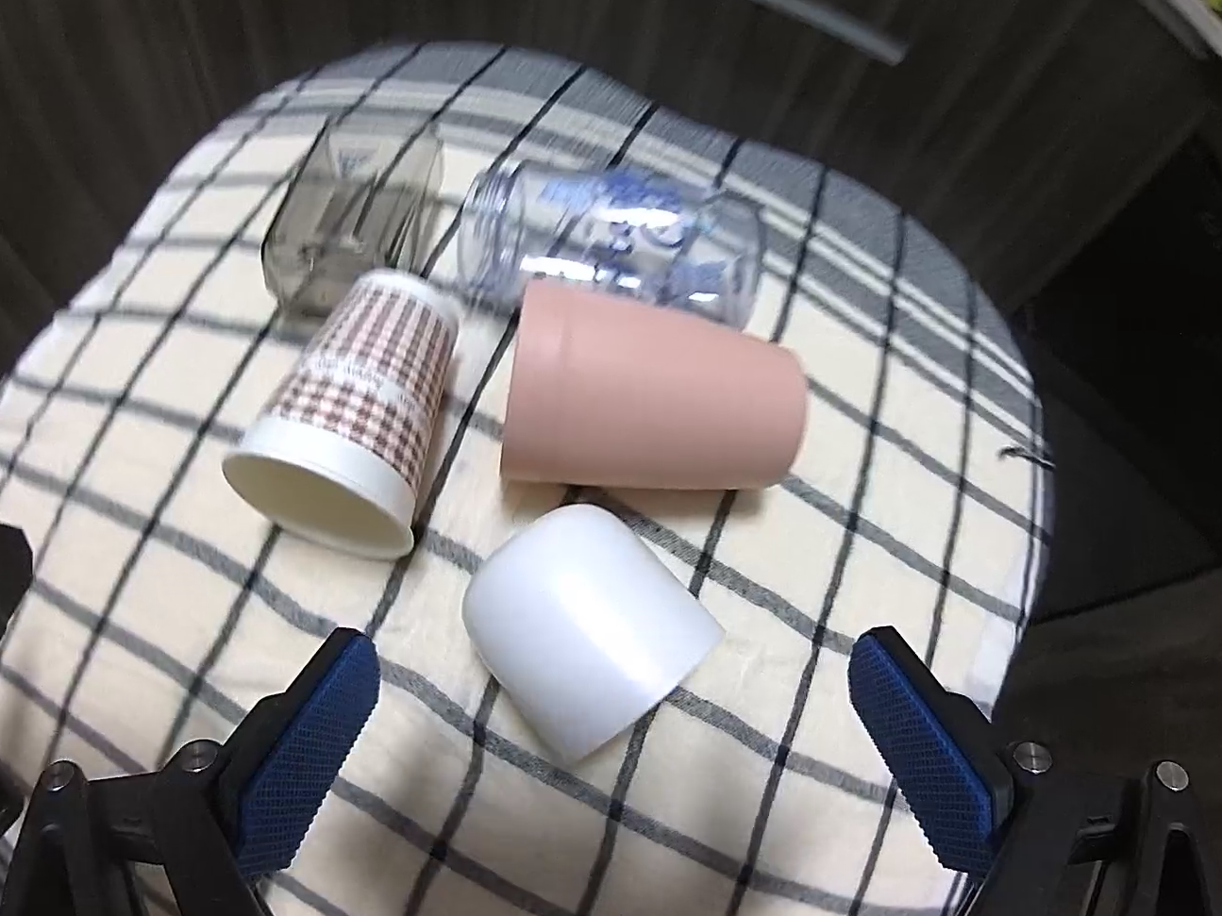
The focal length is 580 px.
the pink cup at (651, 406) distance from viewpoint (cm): 18.6
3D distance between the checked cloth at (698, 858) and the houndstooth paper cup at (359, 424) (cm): 20.1
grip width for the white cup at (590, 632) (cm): 6.1
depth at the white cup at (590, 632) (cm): 15.3
